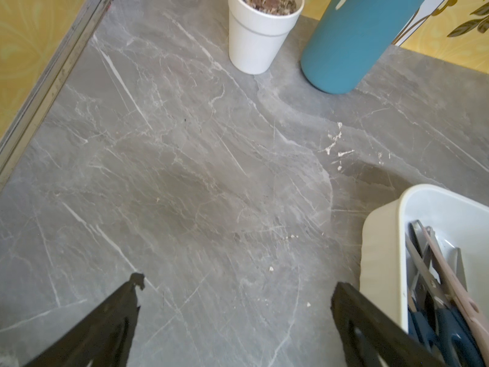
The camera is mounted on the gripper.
lateral correction for the white storage box at (475, 228) = right
lateral correction for the navy-handled scissors = right
forward reach from the jaw tips to the white storage box at (475, 228) = 12.4 centimeters
the navy-handled scissors forward separation from the gripper tips along the gripper's pointing direction = 4.4 centimeters
